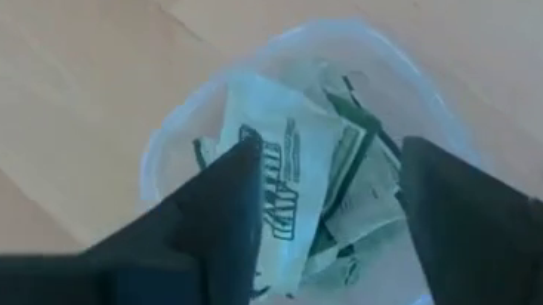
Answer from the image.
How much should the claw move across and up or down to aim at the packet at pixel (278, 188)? Left 11mm and down 7mm.
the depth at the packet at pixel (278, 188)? Approximately 114mm.
